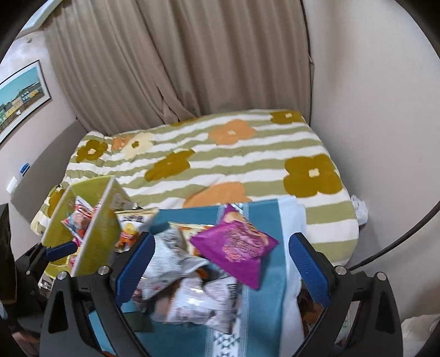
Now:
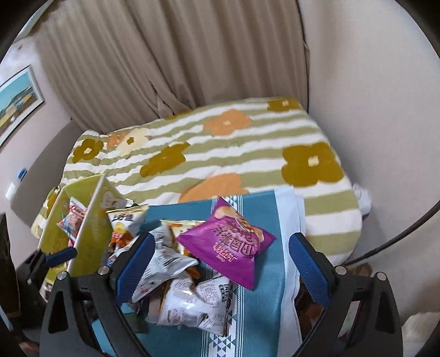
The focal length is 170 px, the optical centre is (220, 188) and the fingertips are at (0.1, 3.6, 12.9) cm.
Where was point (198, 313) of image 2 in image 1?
[207, 310]
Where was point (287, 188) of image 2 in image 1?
[289, 197]
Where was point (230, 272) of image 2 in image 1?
[238, 272]
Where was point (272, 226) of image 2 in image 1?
[275, 232]
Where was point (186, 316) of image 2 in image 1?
[196, 313]
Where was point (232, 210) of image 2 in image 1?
[239, 215]
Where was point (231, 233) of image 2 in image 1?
[239, 236]
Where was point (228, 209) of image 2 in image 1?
[236, 214]
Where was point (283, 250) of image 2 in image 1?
[285, 255]
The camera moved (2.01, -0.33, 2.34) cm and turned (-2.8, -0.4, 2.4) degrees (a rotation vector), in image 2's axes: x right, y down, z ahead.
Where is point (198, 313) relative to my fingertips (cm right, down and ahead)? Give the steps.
Same point in image 1: (207, 310)
Lens distortion: too large to triangulate
Depth by eye ~ 18.6 cm
Right of the camera ~ -3.2 cm
Down from the camera ~ 17.4 cm
From the fingertips = (right, down, depth) - fingertips = (-3.2, 17.4, 18.6) - (0.1, 3.6, 12.9) = (-3.3, 13.8, 5.7) cm
Between the fingers? no
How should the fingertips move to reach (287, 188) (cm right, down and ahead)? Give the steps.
Same point in image 1: (289, 197)
Lens distortion: small
With the camera's turn undone = (289, 197) rotated by (2.8, 0.4, -2.4) degrees = (290, 186)
Shift in x = 290 - 287 = 3 px, too small to triangulate
Depth by eye ~ 35.1 cm
Right of the camera ~ 14.6 cm
Down from the camera ~ 0.0 cm
From the fingertips = (right, down, depth) - fingertips = (14.6, 0.0, 35.1) - (0.1, 3.6, 12.9) = (14.5, -3.6, 22.2) cm
Between the fingers? no
